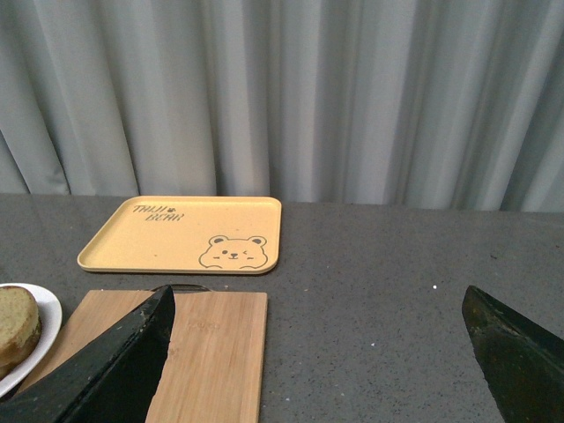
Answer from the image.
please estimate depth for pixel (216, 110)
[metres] Approx. 0.667 m
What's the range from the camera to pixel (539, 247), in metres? Approx. 0.585 m
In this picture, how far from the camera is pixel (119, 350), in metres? Approx. 0.072 m
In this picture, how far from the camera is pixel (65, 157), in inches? Approx. 28.3 in
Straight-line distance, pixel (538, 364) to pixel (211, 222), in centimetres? Approx. 60.6 cm
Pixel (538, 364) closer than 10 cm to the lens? Yes
